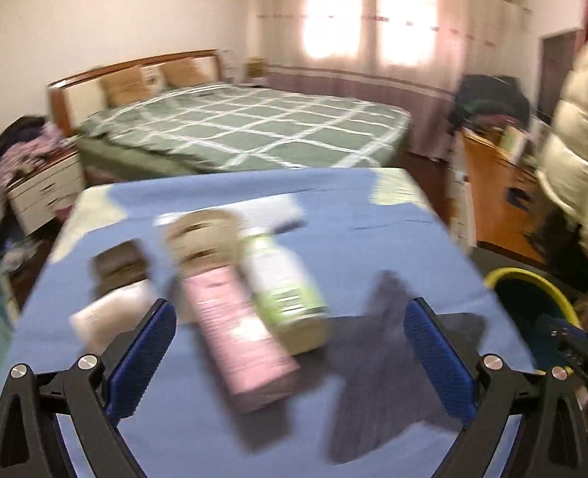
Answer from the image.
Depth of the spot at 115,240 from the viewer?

0.35 m

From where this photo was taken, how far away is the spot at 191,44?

2.30 m

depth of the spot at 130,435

0.16 m

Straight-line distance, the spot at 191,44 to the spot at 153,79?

0.68 m

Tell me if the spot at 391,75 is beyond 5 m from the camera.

no

